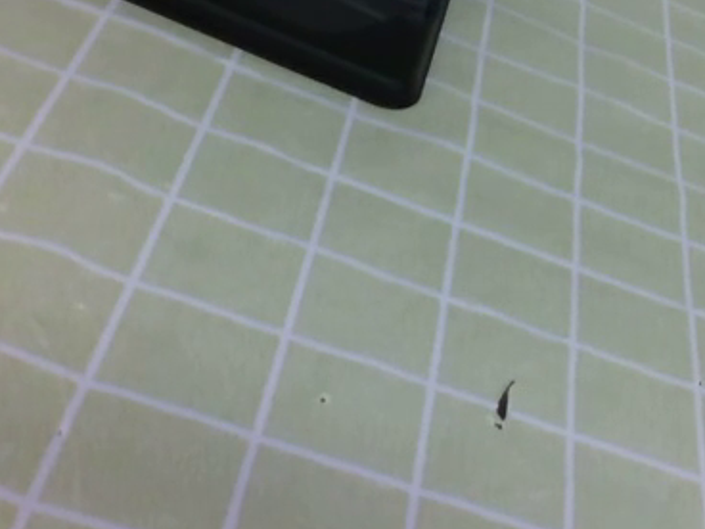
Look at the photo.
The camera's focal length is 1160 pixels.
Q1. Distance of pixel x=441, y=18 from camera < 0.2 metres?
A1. nope

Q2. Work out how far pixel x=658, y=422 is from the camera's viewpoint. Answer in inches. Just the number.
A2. 15.8

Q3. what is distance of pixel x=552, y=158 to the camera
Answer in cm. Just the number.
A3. 49.0

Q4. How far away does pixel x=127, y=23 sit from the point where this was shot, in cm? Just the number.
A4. 44.9

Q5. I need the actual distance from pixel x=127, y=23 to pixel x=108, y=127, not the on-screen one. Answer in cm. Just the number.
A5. 6.1

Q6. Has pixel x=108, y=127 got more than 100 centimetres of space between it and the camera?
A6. nope

